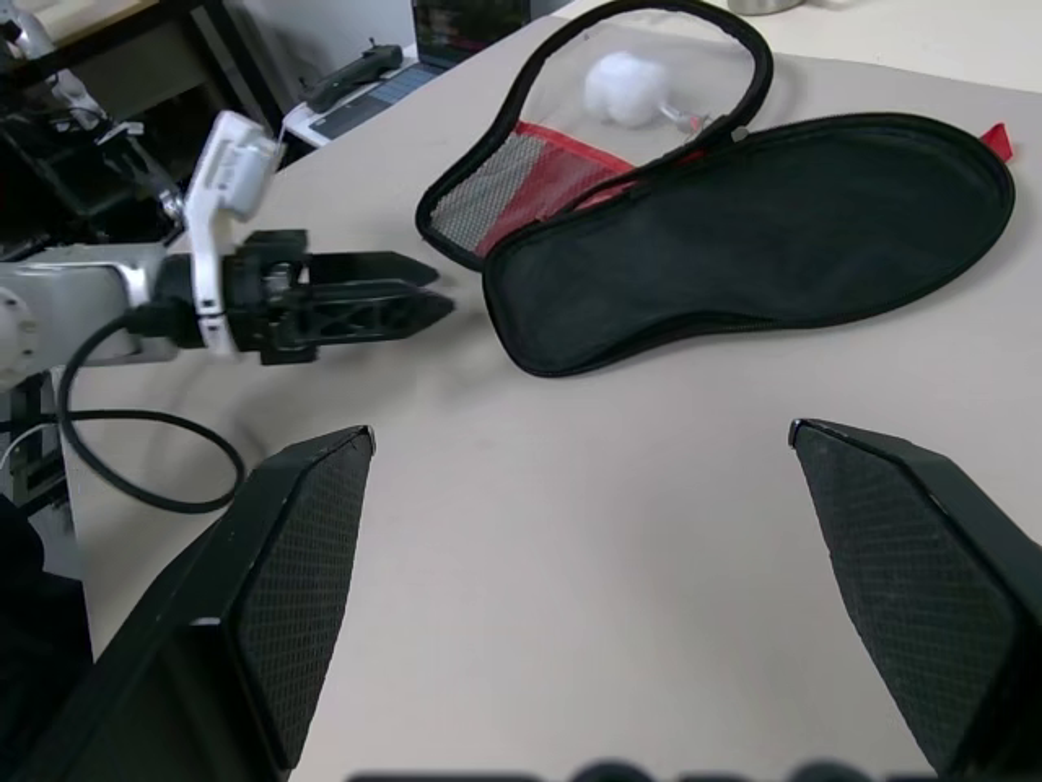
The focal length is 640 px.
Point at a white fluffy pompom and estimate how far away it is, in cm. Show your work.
Pixel: (627, 88)
Edges: (586, 79), (667, 100)
Apparent size = √((667 - 586)² + (100 - 79)²) = 84 px
True size ≈ 6.4 cm
Distance from the camera = focal length × true size / apparent size = 640 × 6.4 / 84 = 48.8 cm
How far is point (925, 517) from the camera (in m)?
0.070
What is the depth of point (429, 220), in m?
0.466
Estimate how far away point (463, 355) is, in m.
0.362
